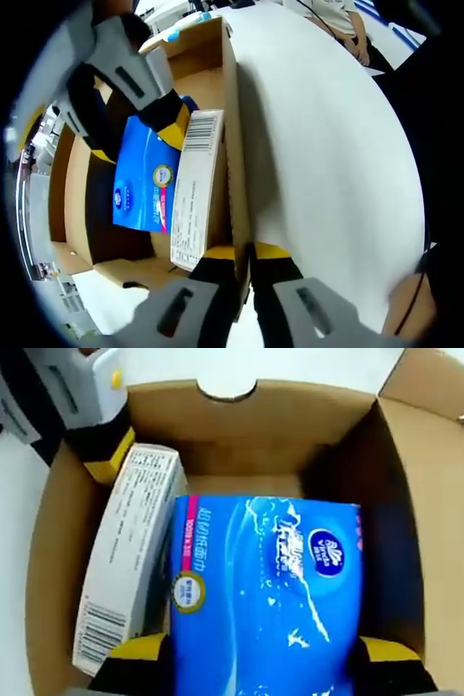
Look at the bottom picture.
If I'm looking through this camera, how far away is the spot at pixel (257, 402)?
1: 11.1 cm 2: 6.3 cm 3: 2.1 cm 4: 3.6 cm
1
Estimate how far from the lens the shoe box at (453, 583) is.
1: 7.2 cm 2: 11.6 cm
1
From the viewpoint of this shot, is the blue tissue pack at (264, 624) under 20 cm away?
1: Yes 2: No
1
Find the depth of the spot at pixel (235, 372).
1: 43.5 cm 2: 23.0 cm
2
